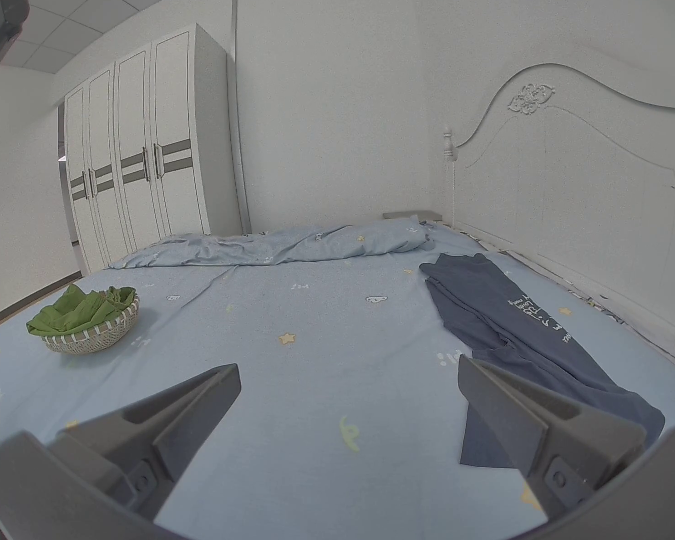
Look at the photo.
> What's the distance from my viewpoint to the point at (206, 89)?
124.1 centimeters.
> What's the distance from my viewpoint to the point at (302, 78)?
149.0 centimeters.
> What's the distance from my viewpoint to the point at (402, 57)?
139.2 centimeters.
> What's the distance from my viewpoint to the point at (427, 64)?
128.2 centimeters.
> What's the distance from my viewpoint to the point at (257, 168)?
177.1 centimeters.
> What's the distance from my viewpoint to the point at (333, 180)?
179.0 centimeters.
